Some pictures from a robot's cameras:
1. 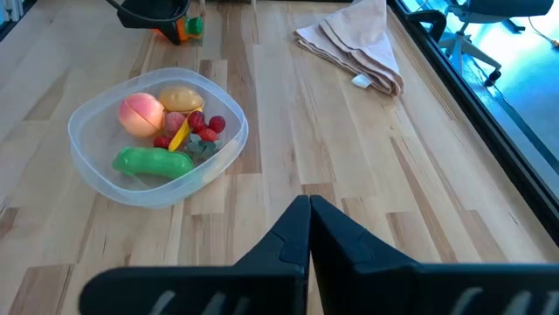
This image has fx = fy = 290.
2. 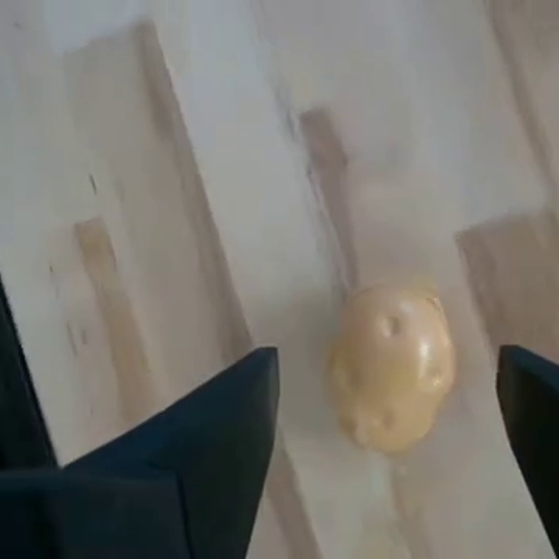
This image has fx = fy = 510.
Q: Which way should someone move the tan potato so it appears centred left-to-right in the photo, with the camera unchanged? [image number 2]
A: left
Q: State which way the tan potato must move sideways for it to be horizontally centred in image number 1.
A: right
